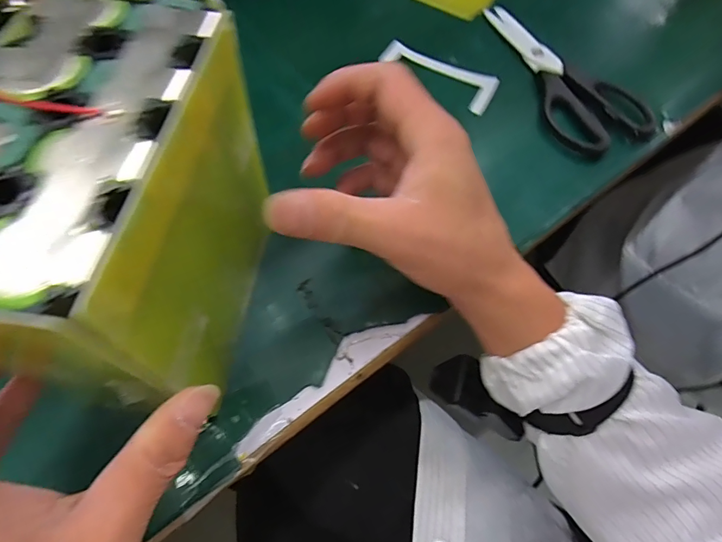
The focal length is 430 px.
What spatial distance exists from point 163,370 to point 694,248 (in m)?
0.601

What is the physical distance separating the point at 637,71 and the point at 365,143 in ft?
1.456

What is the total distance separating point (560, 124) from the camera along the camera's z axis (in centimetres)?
34.3

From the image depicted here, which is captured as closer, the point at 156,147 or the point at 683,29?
the point at 156,147

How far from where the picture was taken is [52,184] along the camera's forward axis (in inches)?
5.01

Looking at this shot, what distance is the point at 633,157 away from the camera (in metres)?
0.342

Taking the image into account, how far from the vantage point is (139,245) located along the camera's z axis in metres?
0.133

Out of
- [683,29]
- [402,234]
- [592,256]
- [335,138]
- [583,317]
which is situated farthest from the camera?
[592,256]

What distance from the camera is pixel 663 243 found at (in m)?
0.541

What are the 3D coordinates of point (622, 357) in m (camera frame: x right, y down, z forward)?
(0.136, 0.045, 0.225)

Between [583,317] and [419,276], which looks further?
[583,317]

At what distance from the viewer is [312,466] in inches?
14.71

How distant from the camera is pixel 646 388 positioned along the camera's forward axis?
0.235 m

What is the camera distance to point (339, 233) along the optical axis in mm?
184

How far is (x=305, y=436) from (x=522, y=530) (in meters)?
0.184

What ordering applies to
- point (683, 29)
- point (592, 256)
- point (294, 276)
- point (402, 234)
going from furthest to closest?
point (592, 256) > point (683, 29) > point (294, 276) > point (402, 234)

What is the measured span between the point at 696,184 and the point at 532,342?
45.3 centimetres

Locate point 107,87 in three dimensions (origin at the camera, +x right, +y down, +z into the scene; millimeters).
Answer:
(-86, -62, 146)

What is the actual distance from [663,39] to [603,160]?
25.4 centimetres

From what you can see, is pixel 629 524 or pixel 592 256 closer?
pixel 629 524

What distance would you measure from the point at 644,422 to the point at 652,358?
465mm

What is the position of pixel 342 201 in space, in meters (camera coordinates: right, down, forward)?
(-0.008, -0.030, 0.184)

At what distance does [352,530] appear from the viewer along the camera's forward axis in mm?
345
